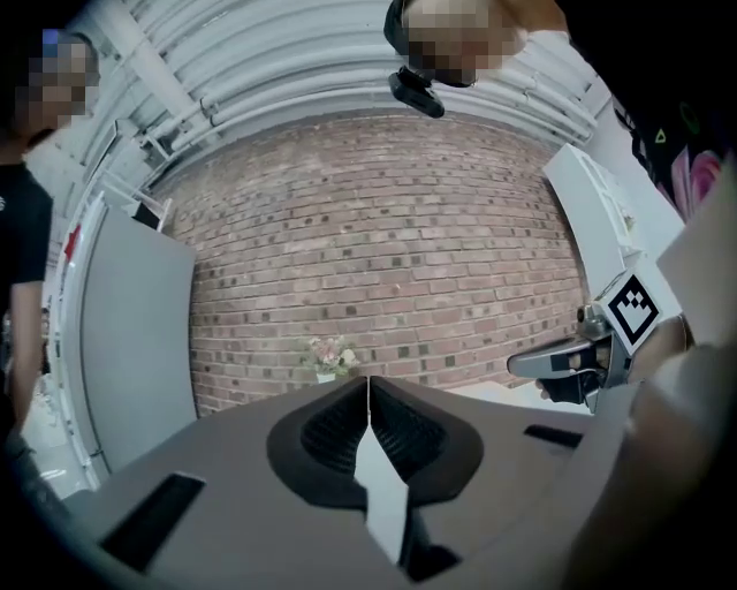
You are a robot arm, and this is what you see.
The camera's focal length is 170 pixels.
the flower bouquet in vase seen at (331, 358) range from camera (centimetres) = 48
